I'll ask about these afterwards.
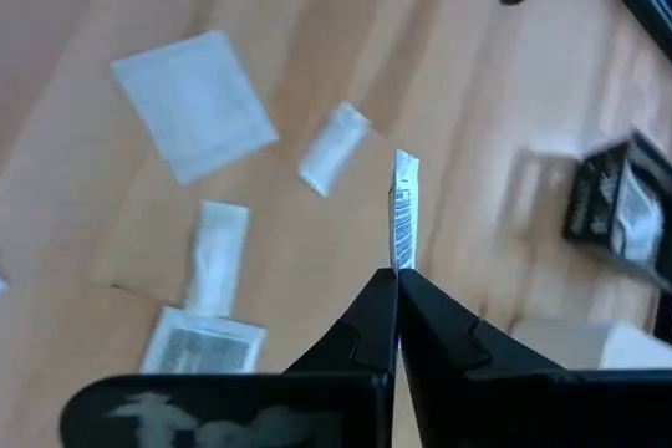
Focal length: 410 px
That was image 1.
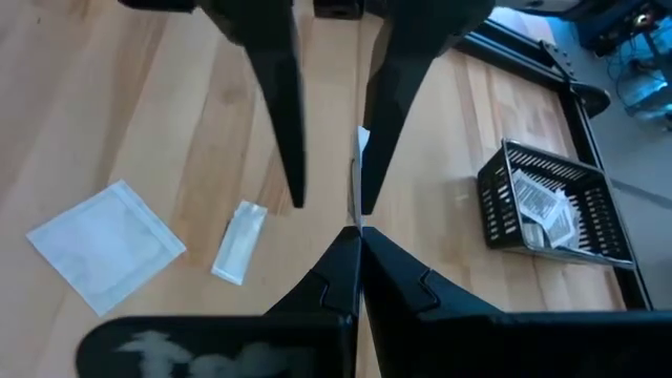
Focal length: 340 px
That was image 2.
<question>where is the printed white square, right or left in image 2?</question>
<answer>left</answer>
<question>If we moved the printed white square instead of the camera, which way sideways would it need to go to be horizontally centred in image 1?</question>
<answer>right</answer>
